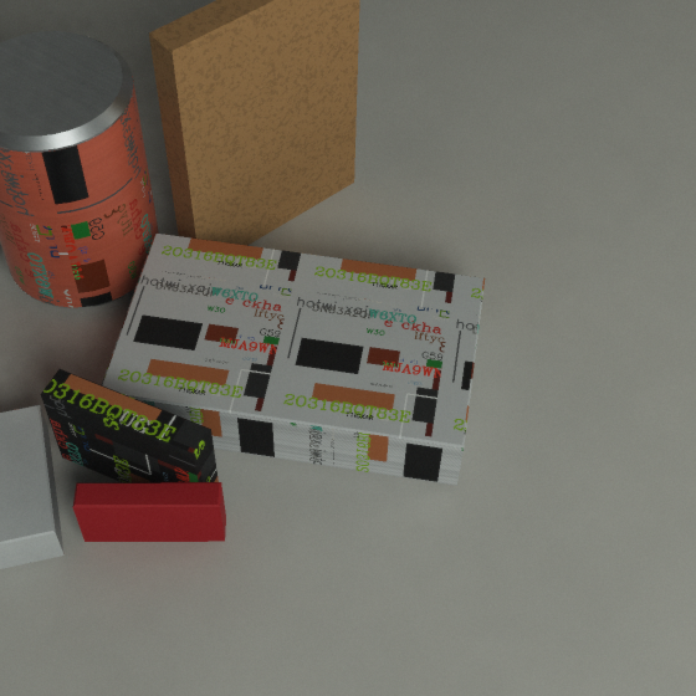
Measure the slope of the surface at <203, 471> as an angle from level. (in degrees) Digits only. 90
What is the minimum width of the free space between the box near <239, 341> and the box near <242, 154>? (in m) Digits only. 0.005
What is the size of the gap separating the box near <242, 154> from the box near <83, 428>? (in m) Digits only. 0.103
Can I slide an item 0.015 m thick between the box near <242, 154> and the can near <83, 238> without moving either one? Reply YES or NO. NO
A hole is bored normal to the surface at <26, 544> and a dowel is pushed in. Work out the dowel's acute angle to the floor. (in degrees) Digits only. 1
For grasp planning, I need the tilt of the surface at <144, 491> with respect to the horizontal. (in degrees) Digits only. 0
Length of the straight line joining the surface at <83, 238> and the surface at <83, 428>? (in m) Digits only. 0.091
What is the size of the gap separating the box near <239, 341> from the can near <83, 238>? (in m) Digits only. 0.004
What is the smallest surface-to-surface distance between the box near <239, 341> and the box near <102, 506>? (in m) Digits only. 0.032
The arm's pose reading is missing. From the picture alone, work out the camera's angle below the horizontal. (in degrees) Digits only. 53
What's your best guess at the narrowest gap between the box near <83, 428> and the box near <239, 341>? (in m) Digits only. 0.005
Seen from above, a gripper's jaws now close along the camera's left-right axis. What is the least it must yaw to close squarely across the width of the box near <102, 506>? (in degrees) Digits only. 88
